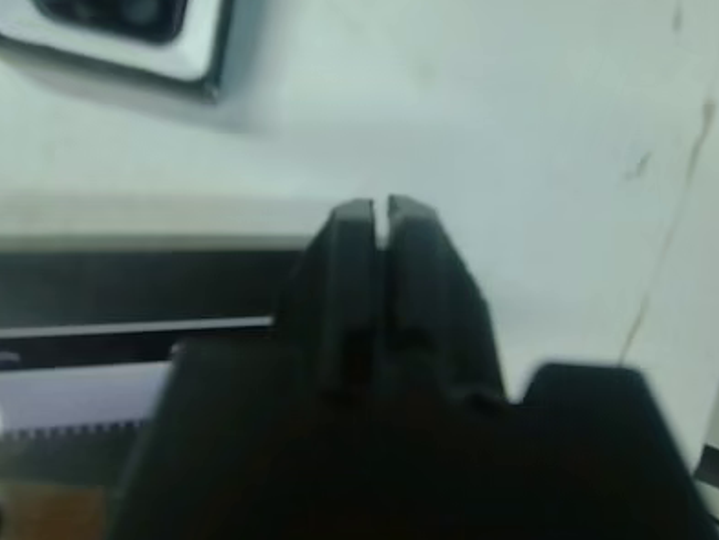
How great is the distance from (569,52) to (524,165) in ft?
0.12

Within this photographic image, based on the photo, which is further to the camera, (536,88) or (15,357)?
(536,88)

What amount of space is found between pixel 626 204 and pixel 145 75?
0.491 ft

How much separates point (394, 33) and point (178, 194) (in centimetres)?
7.3

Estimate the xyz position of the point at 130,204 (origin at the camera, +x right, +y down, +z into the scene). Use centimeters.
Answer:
(-5.8, -1.7, 13.7)

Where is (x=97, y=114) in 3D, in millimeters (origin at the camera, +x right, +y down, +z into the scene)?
(-63, -38, 131)

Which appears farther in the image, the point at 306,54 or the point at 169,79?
the point at 306,54

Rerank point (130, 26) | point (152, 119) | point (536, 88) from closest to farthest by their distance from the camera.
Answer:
point (130, 26) → point (152, 119) → point (536, 88)

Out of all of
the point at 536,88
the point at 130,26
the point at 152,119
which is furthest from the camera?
the point at 536,88

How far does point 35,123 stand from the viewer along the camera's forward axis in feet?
0.42

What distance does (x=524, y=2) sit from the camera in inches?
6.17

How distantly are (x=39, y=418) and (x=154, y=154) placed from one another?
65mm

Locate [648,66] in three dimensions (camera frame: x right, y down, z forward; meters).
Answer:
(0.094, -0.066, 0.171)

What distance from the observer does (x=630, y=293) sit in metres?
0.18

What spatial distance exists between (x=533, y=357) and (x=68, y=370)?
13.4cm

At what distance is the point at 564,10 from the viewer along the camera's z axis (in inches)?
6.32

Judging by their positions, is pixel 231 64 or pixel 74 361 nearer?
pixel 74 361

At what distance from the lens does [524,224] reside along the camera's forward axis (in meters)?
0.17

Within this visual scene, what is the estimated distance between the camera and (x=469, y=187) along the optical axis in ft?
0.53

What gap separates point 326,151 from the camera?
0.486 ft

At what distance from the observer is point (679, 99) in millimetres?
176

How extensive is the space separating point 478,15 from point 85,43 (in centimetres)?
10.4

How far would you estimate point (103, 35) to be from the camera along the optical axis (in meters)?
0.11
